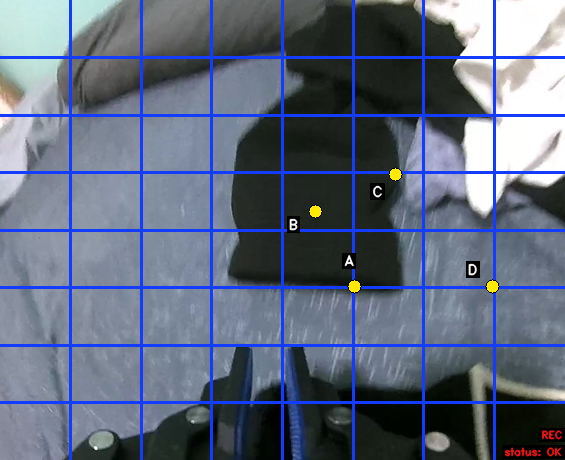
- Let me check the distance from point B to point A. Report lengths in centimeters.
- 4.8 cm
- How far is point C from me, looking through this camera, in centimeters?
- 19.1 cm
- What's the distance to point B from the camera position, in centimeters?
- 18.0 cm
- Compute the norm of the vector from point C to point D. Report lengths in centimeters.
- 9.1 cm
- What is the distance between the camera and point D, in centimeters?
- 14.2 cm
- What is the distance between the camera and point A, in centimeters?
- 16.7 cm
